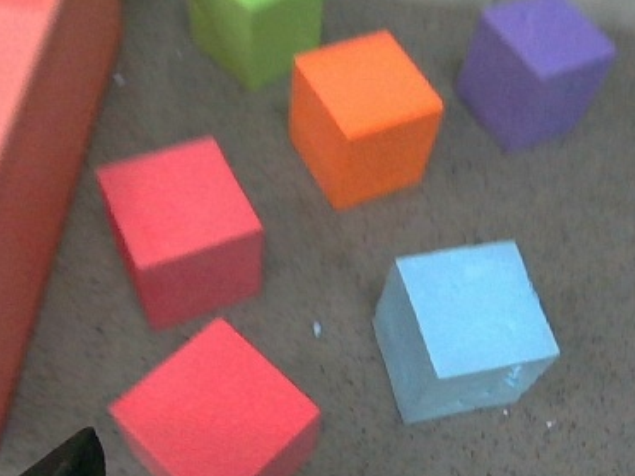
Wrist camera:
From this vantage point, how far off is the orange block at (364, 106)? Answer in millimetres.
approximately 352 millimetres
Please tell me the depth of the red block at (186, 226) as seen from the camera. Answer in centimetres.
approximately 30.4 centimetres
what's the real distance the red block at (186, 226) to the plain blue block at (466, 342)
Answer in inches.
approximately 5.2 inches
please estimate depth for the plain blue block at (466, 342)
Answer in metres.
approximately 0.291 metres
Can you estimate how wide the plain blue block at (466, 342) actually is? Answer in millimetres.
approximately 81 millimetres
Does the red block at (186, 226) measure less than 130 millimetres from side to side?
yes
